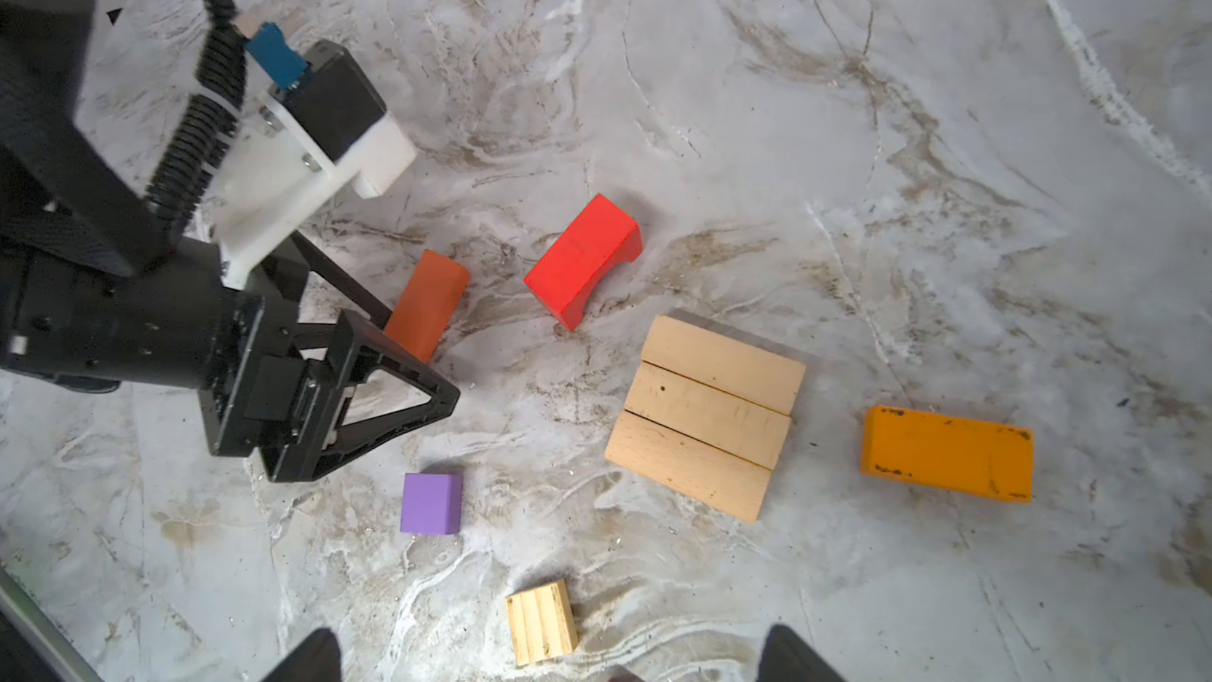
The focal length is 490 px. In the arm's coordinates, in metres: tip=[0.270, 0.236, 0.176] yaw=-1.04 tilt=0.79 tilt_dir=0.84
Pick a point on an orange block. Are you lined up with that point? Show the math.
Orange block: pixel (948, 452)
Spot straight below the gripper: (643, 572)
Offset right in the image: about 0.131 m
Offset up in the image: about 0.048 m
Image right, in the arm's axes = (cos(yaw), sin(yaw)) = (cos(-1.04), sin(-1.04)) = (0.506, -0.862)
Image up, in the arm's axes = (-sin(yaw), cos(yaw)) = (0.862, 0.506)
Move = offset right * image right + offset up * image up = 0.131 * (0.506, -0.862) + 0.048 * (0.862, 0.506) = (0.108, -0.089) m
Goal = tip + move = (0.270, 0.236) + (0.108, -0.089) = (0.378, 0.147) m
Distance to move = sqrt(0.108^2 + (-0.089)^2) = 0.140 m
Lined up (within 0.02 m)? 0.140 >= 0.02, so no
